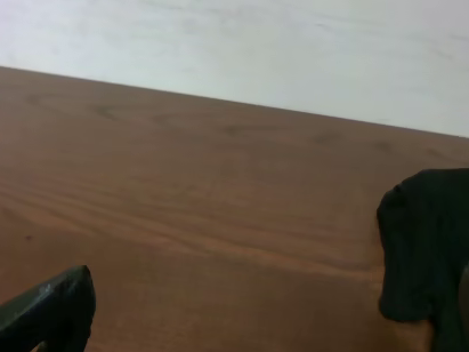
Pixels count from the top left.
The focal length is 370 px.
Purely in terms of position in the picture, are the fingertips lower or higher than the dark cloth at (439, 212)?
lower
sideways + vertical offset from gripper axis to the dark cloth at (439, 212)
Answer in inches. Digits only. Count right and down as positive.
(+6.1, +4.6)
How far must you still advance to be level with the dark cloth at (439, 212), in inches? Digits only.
8.7
